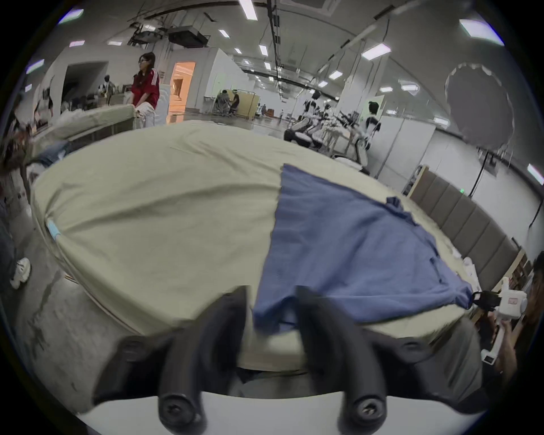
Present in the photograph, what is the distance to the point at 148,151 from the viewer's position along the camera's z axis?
0.334m

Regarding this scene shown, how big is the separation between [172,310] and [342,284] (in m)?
0.194

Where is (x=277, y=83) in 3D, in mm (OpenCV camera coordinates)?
(242, -6427, 5919)

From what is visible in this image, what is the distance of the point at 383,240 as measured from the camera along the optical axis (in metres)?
0.306

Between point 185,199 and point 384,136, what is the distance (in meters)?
4.504

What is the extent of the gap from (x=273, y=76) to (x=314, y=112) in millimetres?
4974

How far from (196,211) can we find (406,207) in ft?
3.542

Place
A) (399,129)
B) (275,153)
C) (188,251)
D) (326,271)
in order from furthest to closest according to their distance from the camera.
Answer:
(399,129) > (275,153) > (326,271) > (188,251)

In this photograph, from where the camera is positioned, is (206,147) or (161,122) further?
(161,122)

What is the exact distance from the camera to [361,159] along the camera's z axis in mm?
2468

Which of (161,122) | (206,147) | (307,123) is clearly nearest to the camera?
(206,147)

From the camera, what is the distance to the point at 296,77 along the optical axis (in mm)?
5792

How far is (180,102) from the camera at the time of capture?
17.051 feet

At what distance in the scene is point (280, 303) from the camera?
0.142 metres

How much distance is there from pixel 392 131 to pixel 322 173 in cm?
382.6

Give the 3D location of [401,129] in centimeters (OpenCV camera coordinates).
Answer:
(282.2, -194.1, 240.3)

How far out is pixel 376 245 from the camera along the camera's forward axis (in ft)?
0.917

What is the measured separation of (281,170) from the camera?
0.454m

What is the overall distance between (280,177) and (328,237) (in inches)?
8.60

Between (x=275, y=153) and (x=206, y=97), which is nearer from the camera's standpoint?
(x=275, y=153)

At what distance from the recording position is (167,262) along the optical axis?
0.462 feet

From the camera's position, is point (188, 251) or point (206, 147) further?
point (206, 147)

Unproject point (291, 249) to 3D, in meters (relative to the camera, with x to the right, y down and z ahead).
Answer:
(0.025, 0.041, 0.212)
